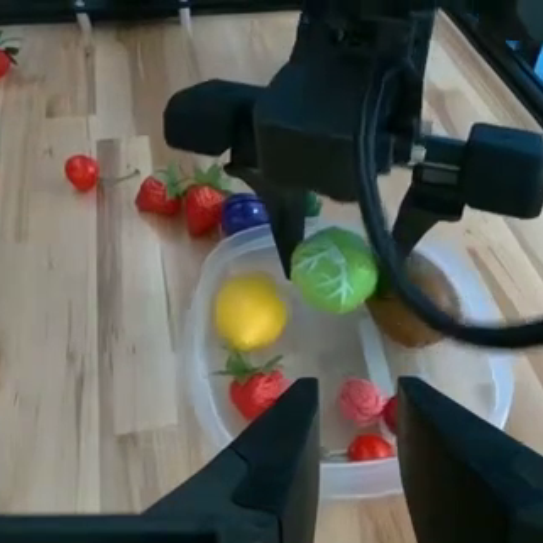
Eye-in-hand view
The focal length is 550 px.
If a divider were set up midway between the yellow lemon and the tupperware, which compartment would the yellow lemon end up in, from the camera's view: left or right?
left

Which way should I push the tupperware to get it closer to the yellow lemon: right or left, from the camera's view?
left

